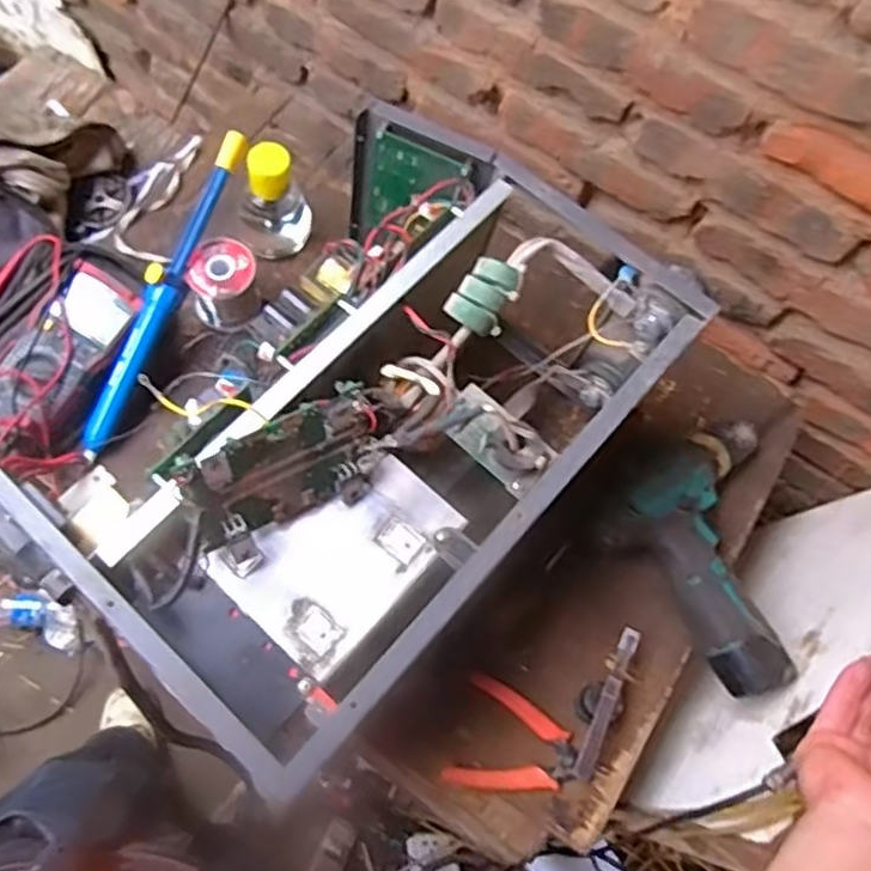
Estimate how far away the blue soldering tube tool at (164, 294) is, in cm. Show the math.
Edges: (235, 132), (87, 458)
Real span parallel to the image plane: about 32.6 cm
Span in pixels = sqrt((235 - 87)^2 + (458 - 132)^2) = 358 px
Focal length: about 750 px
Depth = focal length * real span / span in pixels = 750 * 32.6 / 358 = 68.3 cm
